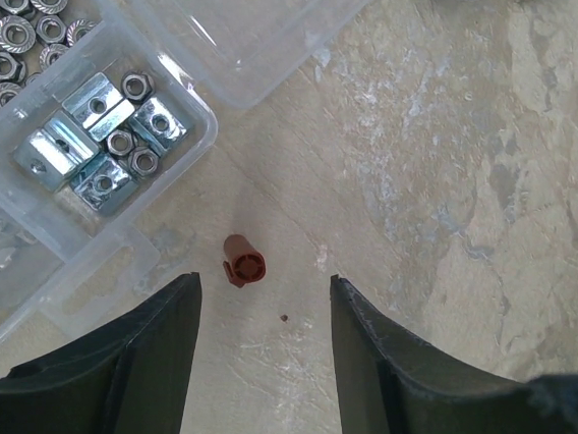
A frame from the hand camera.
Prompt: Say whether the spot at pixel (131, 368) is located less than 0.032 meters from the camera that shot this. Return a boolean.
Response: False

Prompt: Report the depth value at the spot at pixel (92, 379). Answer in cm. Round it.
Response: Looks like 7 centimeters.

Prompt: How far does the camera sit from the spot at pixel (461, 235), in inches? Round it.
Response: Approximately 9 inches.

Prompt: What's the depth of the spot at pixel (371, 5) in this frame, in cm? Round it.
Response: Its depth is about 19 centimeters.

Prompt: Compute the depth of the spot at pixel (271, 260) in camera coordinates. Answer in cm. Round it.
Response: 20 centimeters, roughly.

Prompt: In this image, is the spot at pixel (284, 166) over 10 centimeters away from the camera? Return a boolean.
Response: True

